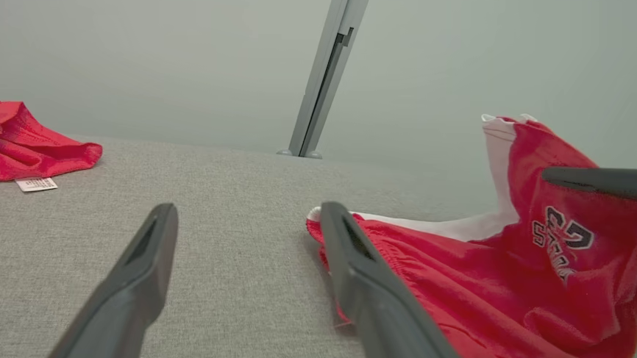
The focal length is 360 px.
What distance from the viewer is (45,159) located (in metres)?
0.286

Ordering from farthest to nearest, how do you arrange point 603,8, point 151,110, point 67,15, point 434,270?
point 603,8
point 151,110
point 67,15
point 434,270

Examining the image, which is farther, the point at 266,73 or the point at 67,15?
the point at 266,73

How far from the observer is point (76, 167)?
0.981ft

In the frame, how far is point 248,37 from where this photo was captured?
642 mm

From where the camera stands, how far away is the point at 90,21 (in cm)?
54.2

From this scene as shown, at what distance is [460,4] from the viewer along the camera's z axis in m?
0.744

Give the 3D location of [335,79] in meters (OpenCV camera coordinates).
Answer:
(0.034, -0.201, 0.750)

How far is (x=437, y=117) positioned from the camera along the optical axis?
0.874 m

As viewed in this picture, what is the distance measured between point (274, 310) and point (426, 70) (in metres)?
0.694

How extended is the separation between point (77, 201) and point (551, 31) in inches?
37.20

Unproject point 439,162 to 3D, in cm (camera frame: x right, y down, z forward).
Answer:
(29.5, -3.8, 94.9)

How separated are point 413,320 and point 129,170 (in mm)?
328

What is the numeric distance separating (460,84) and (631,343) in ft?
2.273

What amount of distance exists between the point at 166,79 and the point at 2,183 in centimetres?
41.8

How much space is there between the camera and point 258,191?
1.168ft

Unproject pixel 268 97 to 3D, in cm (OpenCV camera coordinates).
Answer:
(-9.7, -16.1, 71.5)

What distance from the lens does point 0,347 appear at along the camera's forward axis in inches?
6.16

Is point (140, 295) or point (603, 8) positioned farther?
point (603, 8)

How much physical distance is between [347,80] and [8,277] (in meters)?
0.674

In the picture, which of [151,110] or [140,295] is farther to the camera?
[151,110]

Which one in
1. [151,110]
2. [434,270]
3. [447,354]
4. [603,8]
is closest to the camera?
[447,354]

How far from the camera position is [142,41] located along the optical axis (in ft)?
1.919
